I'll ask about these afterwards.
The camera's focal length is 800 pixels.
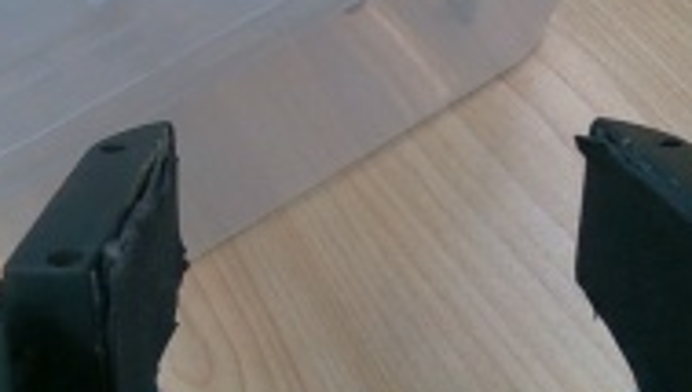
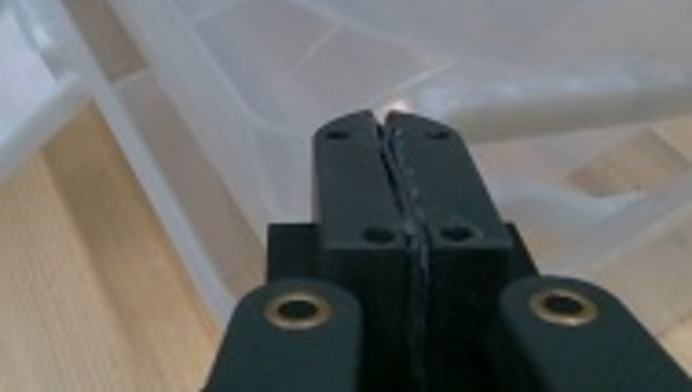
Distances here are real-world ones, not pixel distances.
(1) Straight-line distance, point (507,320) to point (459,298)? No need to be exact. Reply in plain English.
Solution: Just about 1 cm.
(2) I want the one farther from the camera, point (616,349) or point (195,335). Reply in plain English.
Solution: Point (195,335) sits farther back.
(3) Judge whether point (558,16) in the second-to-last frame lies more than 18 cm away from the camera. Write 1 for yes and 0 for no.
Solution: 1
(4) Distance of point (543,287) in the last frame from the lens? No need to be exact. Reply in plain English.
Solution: 7 cm from the camera.
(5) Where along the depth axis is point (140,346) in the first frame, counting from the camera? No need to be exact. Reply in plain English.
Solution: The depth is 8 cm.
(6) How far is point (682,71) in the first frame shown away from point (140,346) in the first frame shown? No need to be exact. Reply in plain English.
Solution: Roughly 20 cm in a straight line.
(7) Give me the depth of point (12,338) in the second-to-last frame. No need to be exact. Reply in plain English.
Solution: I'd estimate 7 cm.
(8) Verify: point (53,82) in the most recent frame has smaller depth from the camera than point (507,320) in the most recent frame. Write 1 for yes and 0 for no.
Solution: 0
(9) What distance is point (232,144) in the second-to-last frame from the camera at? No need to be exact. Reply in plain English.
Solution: 17 cm or so.
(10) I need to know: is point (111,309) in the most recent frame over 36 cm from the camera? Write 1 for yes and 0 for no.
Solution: 0
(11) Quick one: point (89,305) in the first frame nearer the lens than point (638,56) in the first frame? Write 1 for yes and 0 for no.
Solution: 1
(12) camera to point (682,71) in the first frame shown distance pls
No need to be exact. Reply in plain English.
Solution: Its depth is about 24 cm.
